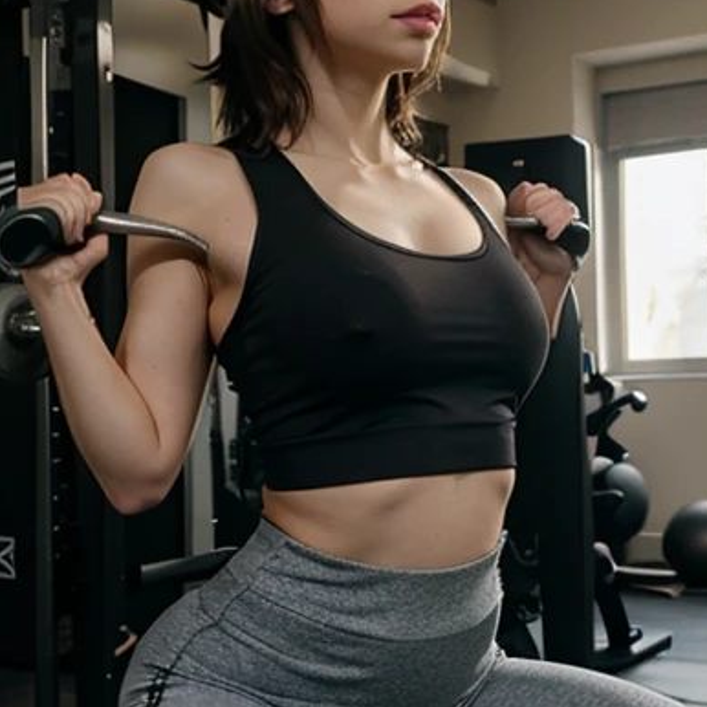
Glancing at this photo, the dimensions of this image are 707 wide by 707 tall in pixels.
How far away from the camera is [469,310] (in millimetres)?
1197

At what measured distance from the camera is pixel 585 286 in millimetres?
6149

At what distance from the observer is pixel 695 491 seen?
585 cm

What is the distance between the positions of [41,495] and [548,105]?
439 cm

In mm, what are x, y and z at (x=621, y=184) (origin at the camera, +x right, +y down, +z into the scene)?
(1292, -815, 6355)

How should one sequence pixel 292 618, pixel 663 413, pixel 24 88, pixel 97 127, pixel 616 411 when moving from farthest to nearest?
1. pixel 663 413
2. pixel 616 411
3. pixel 24 88
4. pixel 97 127
5. pixel 292 618

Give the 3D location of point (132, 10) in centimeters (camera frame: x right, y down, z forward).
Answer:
(-66, -104, 402)

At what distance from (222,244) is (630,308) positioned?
534 cm

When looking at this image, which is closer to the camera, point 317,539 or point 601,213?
point 317,539

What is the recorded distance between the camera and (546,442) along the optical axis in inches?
122

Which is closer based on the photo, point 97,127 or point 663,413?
point 97,127

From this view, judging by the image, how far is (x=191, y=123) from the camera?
13.2ft

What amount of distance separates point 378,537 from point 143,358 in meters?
0.26

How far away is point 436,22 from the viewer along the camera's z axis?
1243mm

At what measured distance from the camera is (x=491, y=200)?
1.47 m

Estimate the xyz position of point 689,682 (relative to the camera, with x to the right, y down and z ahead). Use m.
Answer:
(0.89, 0.87, 3.46)

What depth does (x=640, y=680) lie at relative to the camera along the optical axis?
3.52 m

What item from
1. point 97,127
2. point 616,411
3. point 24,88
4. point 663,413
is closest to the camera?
point 97,127

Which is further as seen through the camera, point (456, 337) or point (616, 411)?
point (616, 411)

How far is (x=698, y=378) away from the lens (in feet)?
19.2

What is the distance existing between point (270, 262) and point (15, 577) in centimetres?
217

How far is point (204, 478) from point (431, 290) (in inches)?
111

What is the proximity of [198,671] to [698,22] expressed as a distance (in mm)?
5289
